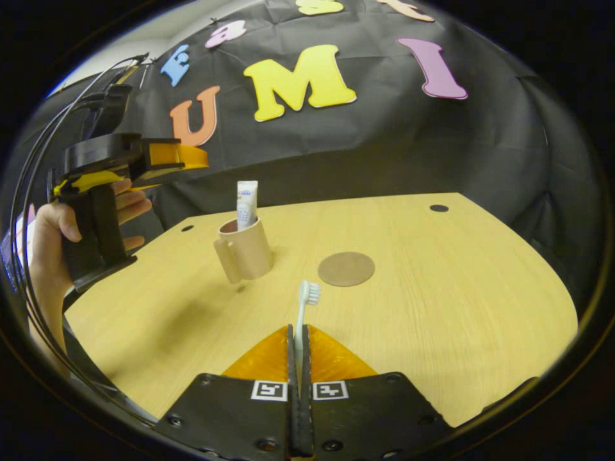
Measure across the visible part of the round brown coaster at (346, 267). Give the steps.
Actual size ≈ 8.9 cm
Edges: (318, 269), (375, 269)
Size in the image = 375 - 318 = 57 px
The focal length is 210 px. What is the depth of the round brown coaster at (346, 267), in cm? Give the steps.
Distance = focal length · actual size / size in the image = 210 · 8.9 / 57 = 32.8 cm
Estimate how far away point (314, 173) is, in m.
0.669
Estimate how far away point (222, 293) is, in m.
0.303
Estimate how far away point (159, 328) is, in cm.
23.3
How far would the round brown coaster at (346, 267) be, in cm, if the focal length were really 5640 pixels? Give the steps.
Distance = focal length · actual size / size in the image = 5640 · 8.9 / 57 = 880.6 cm
